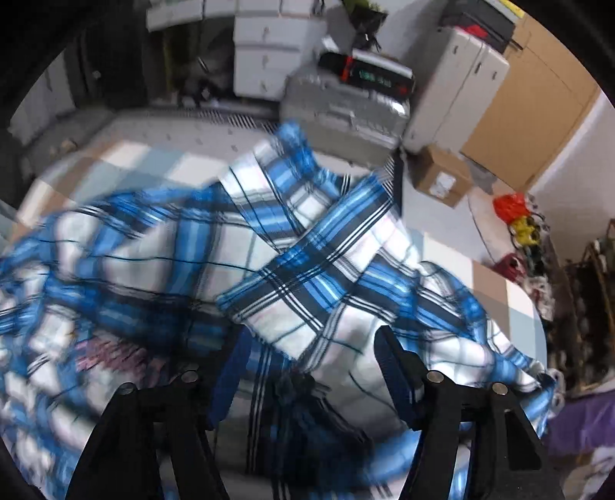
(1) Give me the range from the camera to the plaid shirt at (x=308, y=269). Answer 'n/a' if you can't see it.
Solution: approximately 13.8 cm
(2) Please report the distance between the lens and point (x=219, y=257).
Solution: approximately 14.0 cm
